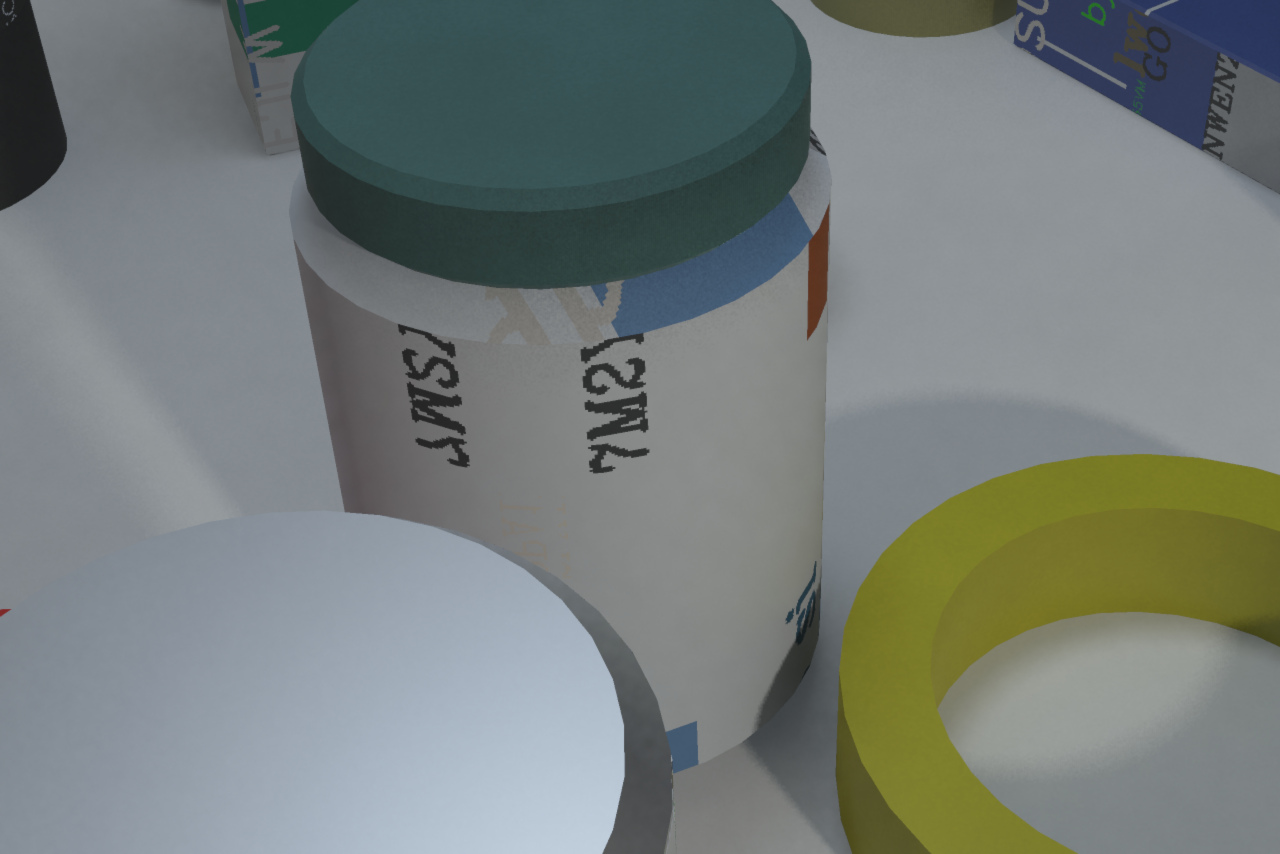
A string stretched from the spot at pixel column 671, row 724 to the jar at column 585, row 313 would measure 8 centimetres.
Depth comparison of the spot at pixel column 689, row 817 and the jar at column 585, row 313: the farther is the spot at pixel column 689, row 817.
The actual distance between the spot at pixel column 499, row 28 and the spot at pixel column 448, row 727 is close to 13 centimetres.
Relative to the camera, the spot at pixel column 394, row 113 sits at a depth of 25 centimetres.
